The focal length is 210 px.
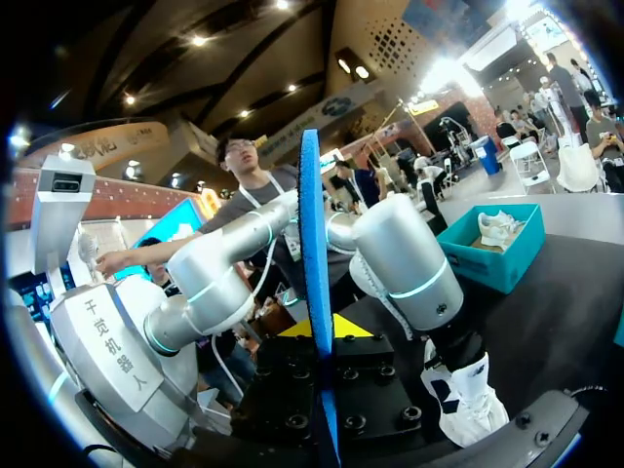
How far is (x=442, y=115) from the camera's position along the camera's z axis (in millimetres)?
4790

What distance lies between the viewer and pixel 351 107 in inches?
222.71

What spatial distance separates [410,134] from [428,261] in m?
6.842

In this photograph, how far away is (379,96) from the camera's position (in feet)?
17.395

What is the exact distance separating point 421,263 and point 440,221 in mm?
1998

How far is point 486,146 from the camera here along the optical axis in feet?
10.425

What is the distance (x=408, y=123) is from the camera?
5390mm

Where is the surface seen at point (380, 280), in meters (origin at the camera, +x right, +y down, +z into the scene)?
(0.071, 0.053, 0.259)

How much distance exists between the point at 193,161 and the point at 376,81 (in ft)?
19.319

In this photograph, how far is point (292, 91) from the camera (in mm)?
5281

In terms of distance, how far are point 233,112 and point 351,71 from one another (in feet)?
13.087

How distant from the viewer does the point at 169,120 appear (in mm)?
3385

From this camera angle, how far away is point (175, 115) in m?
3.412

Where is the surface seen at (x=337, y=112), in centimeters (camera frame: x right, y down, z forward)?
(38.0, -417.1, 580.0)

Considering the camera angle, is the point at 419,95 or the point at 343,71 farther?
the point at 343,71

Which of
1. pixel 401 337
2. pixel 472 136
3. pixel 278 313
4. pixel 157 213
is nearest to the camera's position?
pixel 401 337

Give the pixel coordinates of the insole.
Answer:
[310, 224]

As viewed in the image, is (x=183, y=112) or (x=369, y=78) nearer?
(x=183, y=112)
